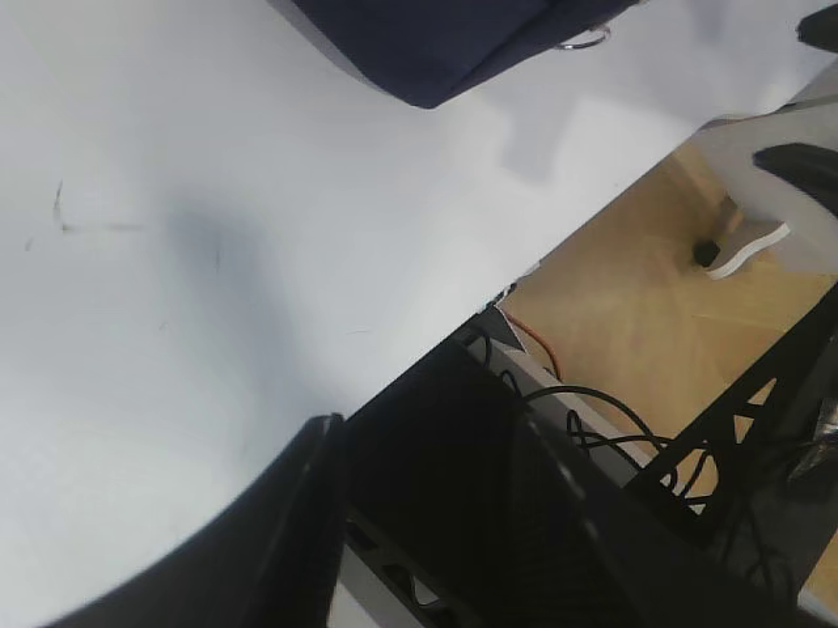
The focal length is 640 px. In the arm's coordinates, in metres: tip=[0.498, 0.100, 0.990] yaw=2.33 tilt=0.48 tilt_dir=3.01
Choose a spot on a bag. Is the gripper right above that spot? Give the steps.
Bag: at (420, 62)
Where the gripper would land: (263, 328)
Gap right in the picture ~ 0.071 m
Gap up in the picture ~ 0.128 m
Picture right, in the arm's axes = (cos(yaw), sin(yaw)) = (cos(2.33), sin(2.33)) = (-0.688, 0.725)
Picture up, in the arm's axes = (-sin(yaw), cos(yaw)) = (-0.725, -0.688)
Move = gap right * picture right + gap up * picture up = 0.071 * (-0.688, 0.725) + 0.128 * (-0.725, -0.688) = (-0.142, -0.037) m
Target = tip + move = (0.498, 0.100) + (-0.142, -0.037) = (0.356, 0.063) m
Distance to move = sqrt((-0.142)**2 + (-0.037)**2) = 0.147 m
Lined up (within 0.02 m)? 0.147 >= 0.02, so no
